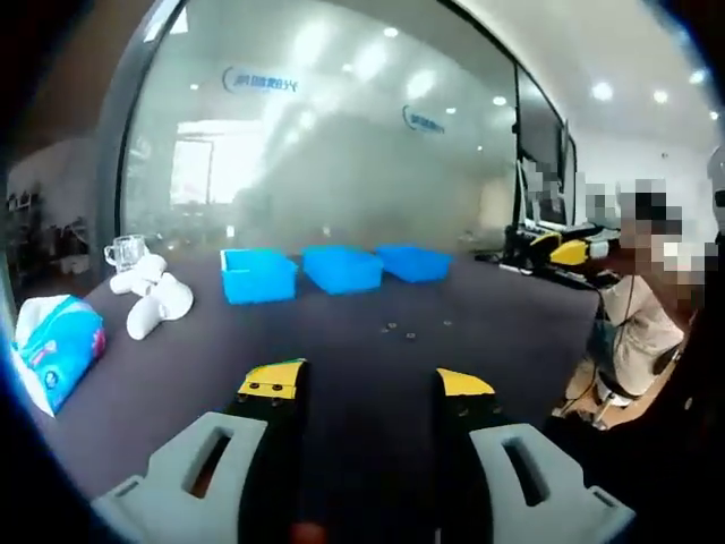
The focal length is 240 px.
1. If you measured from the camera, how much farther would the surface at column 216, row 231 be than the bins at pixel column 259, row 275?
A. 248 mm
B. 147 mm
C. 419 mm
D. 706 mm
A.
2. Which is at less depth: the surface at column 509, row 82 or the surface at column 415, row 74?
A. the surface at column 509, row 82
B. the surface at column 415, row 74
B.
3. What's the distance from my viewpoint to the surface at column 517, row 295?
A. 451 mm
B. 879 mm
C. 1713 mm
A.
